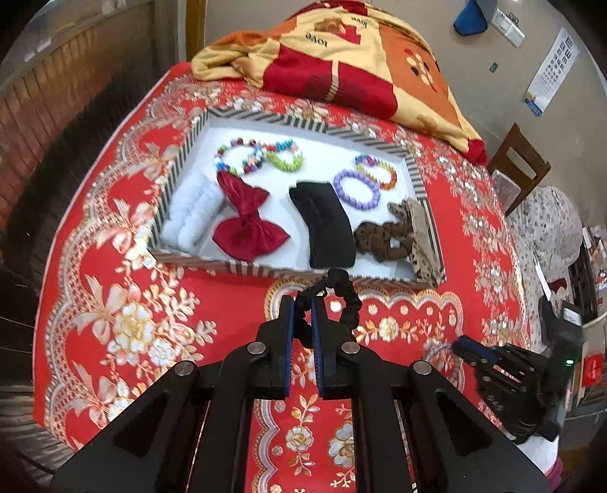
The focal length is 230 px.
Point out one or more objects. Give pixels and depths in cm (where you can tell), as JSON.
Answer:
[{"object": "blanket", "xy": [340, 48], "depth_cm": 37.6}, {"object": "tray", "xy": [242, 266], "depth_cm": 20.0}, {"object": "tablecloth", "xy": [125, 303], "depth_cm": 18.8}, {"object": "black scrunchie", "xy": [343, 299]}]

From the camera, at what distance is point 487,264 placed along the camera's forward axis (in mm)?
336

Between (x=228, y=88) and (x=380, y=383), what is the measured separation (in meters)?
0.489

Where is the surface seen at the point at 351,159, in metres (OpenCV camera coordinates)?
(0.078, -0.137, 0.336)

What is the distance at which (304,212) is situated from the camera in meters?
0.260

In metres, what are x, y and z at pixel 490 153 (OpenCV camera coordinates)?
(0.974, -0.489, 0.828)

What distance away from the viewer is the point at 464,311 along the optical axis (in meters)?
0.280

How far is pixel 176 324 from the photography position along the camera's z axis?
195 millimetres

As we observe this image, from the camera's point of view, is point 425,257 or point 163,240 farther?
point 425,257

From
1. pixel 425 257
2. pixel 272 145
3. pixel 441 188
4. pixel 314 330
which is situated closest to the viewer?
pixel 314 330

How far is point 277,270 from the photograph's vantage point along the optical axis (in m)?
0.209

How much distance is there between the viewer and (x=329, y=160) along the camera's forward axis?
0.324m

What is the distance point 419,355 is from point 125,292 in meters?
0.343

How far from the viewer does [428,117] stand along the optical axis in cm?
40.8

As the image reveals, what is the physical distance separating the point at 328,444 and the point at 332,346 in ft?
0.623

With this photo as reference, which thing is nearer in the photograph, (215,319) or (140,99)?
(215,319)

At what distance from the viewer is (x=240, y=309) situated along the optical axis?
0.715 ft

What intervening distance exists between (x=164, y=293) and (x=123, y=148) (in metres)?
0.246
